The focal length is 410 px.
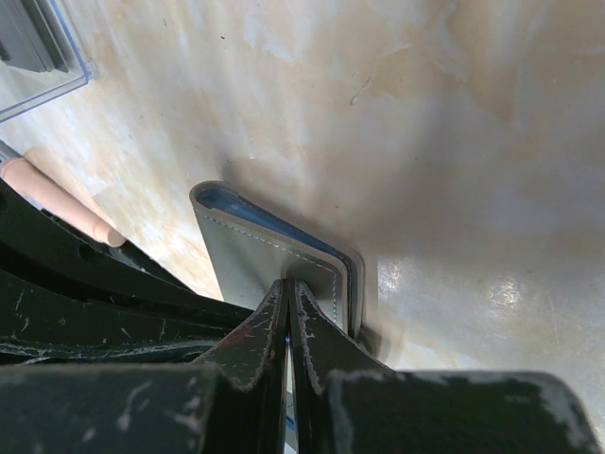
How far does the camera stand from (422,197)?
0.101 meters

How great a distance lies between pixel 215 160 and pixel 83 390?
140 millimetres

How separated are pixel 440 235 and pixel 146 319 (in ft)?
0.306

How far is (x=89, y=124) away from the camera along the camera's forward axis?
0.247 metres

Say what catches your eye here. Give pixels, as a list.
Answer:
- clear plastic box (43, 80)

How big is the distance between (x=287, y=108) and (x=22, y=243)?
0.083 m

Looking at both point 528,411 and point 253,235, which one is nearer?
point 528,411

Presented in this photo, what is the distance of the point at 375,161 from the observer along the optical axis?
0.344ft

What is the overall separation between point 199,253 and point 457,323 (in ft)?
0.544

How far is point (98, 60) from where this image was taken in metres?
0.184

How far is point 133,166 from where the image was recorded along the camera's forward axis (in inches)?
9.32

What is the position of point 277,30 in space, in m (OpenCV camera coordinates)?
(-0.006, -0.049, 0.102)

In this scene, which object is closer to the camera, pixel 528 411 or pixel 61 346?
pixel 528 411

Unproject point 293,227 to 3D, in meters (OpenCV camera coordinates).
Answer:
(-0.003, 0.000, 0.147)

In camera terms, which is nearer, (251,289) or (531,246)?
(531,246)

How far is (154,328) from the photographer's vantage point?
130mm

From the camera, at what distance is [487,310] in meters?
0.108

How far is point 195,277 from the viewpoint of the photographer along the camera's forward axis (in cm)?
28.4
